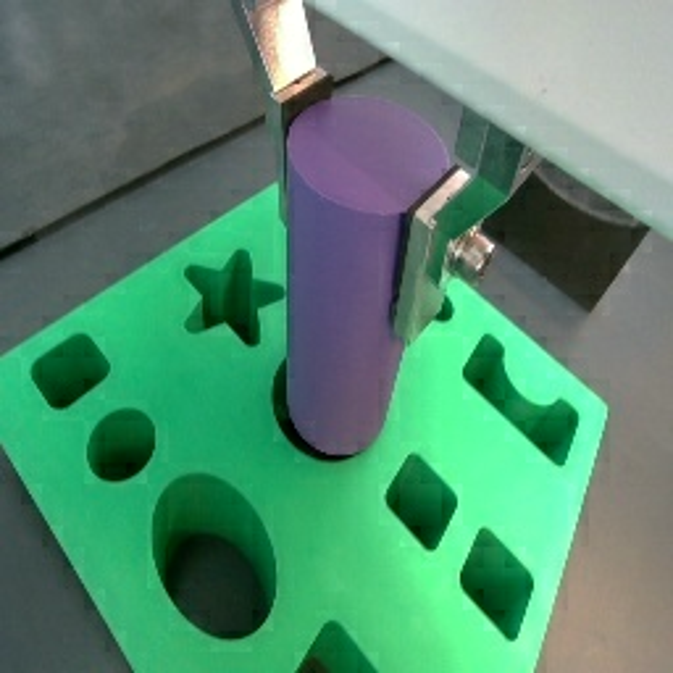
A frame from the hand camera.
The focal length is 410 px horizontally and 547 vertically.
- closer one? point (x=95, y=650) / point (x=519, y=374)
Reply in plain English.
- That would be point (x=95, y=650).
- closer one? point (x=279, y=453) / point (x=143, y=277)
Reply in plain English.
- That would be point (x=279, y=453).
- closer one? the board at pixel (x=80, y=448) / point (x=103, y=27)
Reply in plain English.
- That would be the board at pixel (x=80, y=448).
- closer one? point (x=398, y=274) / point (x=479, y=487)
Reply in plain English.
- That would be point (x=398, y=274).
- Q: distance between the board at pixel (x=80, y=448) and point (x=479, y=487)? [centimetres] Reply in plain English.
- Around 17.7 centimetres, point to point.
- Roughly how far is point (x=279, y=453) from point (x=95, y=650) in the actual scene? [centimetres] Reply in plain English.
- Just about 10.2 centimetres.
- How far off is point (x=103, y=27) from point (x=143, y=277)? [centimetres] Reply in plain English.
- About 19.2 centimetres, straight-line.
